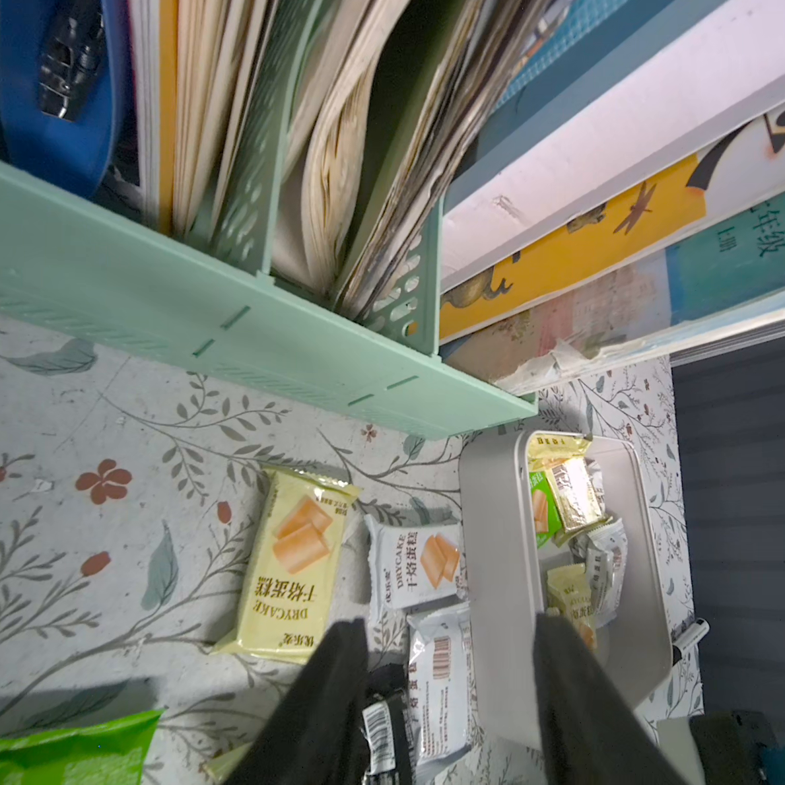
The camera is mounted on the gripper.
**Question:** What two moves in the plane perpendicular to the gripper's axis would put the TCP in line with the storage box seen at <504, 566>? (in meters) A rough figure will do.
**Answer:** 0.04 meters to the right, 0.14 meters down

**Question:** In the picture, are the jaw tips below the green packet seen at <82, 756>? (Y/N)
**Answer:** N

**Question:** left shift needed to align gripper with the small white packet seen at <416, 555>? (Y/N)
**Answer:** Y

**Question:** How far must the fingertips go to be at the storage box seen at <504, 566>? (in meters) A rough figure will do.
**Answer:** 0.20 meters

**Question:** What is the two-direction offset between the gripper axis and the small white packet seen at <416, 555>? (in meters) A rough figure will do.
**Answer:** 0.02 meters to the left, 0.11 meters down

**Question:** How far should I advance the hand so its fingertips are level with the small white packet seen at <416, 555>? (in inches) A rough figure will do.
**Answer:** 5 inches

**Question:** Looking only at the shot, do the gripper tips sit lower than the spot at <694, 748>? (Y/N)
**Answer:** N

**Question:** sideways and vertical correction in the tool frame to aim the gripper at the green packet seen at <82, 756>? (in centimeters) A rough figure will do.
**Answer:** 12 centimeters to the left, 8 centimeters down

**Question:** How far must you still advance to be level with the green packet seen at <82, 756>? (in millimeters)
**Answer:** 18 millimeters

